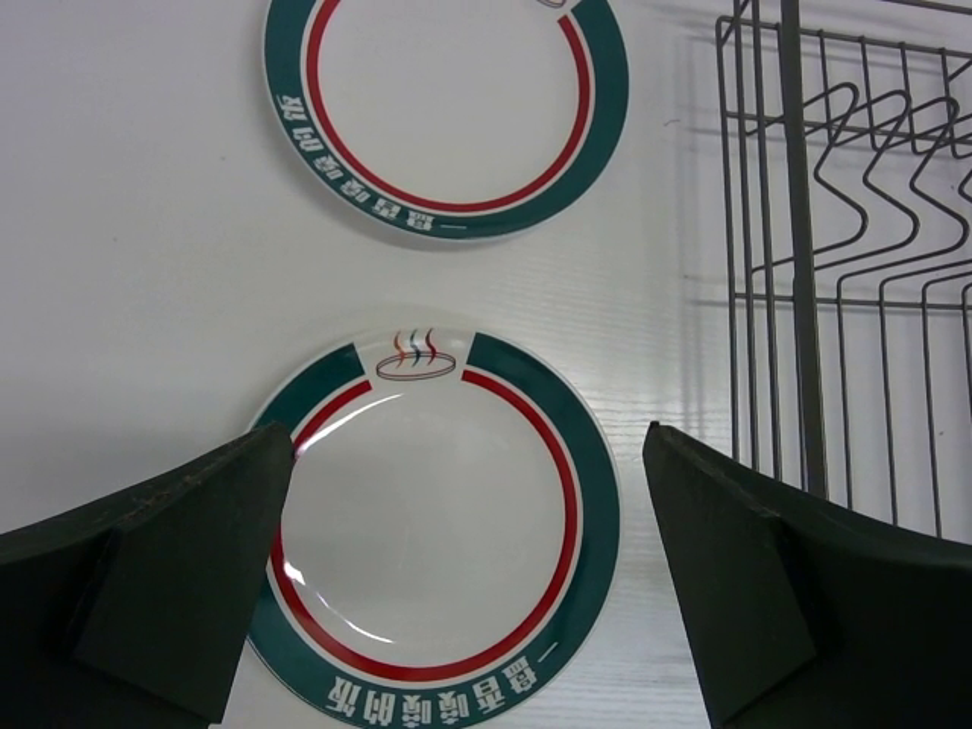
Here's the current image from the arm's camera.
Operator: Would turning the camera right swing it toward or away from the rack at <861, 99>?
Robot: toward
Operator: To keep the part of the rack at <861, 99> in the shot while discarding one half, right or left, which half goes?
Robot: left
